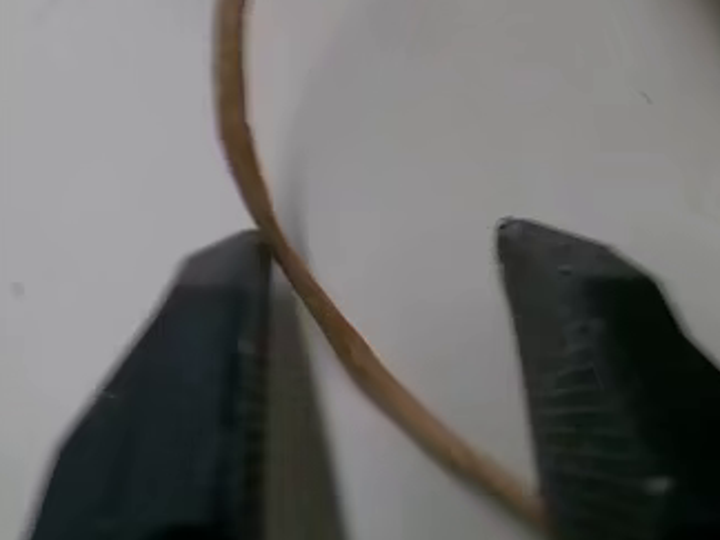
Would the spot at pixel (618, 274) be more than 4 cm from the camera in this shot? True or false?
True
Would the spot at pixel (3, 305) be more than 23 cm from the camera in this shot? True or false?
False
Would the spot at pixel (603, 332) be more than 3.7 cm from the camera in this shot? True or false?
True
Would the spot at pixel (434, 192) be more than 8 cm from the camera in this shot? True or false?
True
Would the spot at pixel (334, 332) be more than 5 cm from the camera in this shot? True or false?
True
